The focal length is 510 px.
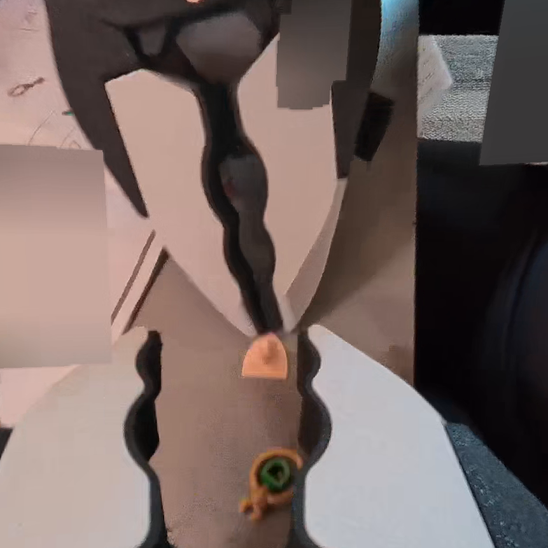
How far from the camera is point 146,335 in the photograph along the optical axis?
11.8 centimetres

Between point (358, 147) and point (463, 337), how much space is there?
158mm

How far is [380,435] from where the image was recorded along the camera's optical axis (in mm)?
89

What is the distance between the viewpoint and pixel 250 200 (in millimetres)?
224

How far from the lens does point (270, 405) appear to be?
0.572 feet

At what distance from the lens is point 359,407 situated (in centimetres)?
9.5

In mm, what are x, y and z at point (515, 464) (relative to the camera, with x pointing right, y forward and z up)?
(129, 274, -105)

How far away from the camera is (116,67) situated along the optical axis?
0.160 meters

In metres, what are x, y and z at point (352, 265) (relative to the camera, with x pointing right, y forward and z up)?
(0.030, 0.206, 0.001)

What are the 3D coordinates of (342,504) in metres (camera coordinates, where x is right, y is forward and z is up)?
(0.010, 0.073, -0.035)

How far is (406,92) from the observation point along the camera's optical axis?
25.5 cm

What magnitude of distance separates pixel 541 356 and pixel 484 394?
4.3cm

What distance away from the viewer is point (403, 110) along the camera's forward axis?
248mm

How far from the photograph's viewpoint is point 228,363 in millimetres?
185
